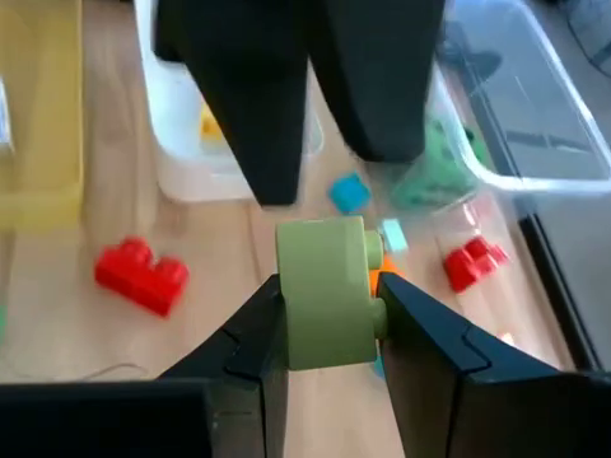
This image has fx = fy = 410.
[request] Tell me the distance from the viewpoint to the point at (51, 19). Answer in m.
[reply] 0.403 metres
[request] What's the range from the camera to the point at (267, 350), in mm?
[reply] 67 millimetres
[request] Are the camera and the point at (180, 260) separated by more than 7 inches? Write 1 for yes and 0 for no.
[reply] 1
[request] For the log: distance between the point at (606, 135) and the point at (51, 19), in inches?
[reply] 115.8 inches
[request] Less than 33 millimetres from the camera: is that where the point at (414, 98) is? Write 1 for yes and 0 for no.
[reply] 0
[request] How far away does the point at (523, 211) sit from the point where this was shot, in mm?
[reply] 429 millimetres
